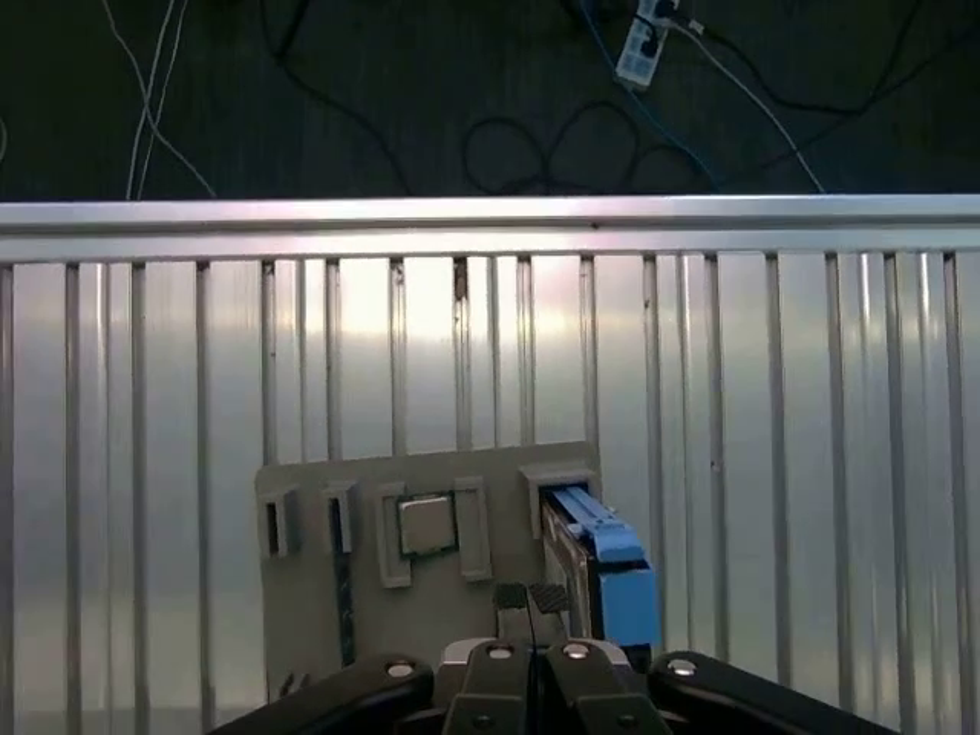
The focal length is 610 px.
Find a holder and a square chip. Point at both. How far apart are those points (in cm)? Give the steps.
Holder: pixel (307, 613), depth ≈ 36.2 cm
Square chip: pixel (427, 525), depth ≈ 35.7 cm
Offset across the image ≈ 9.1 cm
Depth offset = 36.2 - 35.7 = 0.5 cm
Straight-line distance = √(offset across the image² + depth offset²) = √(9.1² + 0.5²) = 9.1 cm
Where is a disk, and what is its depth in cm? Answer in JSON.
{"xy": [605, 574], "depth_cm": 21.9}
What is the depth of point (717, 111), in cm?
124.9
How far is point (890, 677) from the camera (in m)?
0.380
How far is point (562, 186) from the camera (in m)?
1.228
